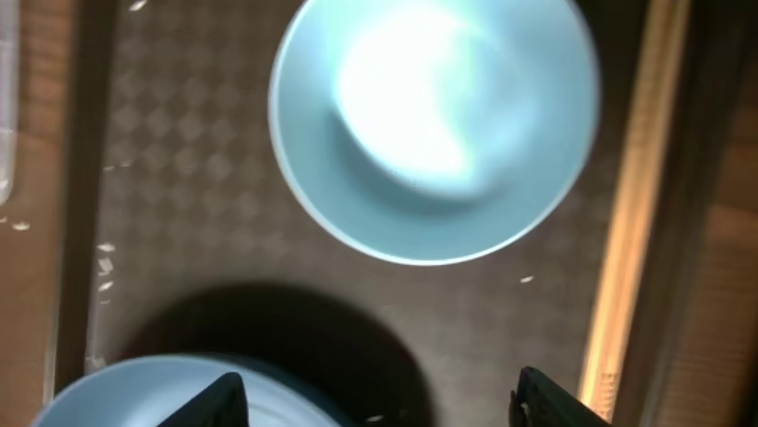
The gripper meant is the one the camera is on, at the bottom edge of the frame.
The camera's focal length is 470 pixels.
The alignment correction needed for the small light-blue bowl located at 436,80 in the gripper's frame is 0.029 m right and 0.048 m up.
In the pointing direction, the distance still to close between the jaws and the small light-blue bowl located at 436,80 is 0.157 m.
